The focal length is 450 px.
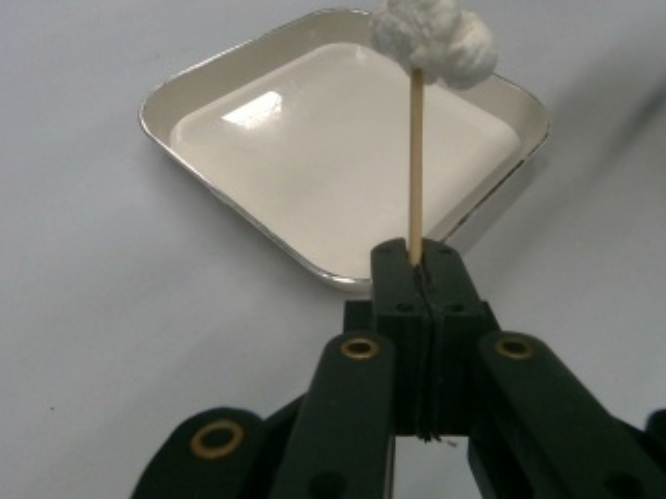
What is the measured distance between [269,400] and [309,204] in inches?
3.30

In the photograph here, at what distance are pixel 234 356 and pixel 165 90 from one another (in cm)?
13.2

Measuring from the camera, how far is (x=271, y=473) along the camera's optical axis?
0.059 meters

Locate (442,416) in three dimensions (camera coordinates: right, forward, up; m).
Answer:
(0.019, 0.078, -0.029)

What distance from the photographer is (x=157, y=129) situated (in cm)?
20.9

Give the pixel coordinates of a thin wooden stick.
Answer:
(415, 167)

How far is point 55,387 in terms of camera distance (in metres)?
0.150

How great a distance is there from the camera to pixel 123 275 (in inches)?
6.91

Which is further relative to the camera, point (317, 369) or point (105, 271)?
point (105, 271)

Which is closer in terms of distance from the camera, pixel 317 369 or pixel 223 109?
pixel 317 369

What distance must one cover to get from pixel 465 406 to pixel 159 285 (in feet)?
0.428

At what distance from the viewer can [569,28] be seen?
0.297 meters

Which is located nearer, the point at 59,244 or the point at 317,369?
the point at 317,369

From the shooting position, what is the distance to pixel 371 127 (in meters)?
0.226

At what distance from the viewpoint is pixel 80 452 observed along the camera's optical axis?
0.139 metres

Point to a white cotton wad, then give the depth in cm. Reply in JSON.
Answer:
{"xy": [433, 40], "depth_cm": 10.2}

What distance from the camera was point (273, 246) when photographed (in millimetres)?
185

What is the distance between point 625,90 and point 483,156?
0.119 meters

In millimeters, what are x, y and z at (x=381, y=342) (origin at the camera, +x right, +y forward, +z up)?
(8, 73, -15)
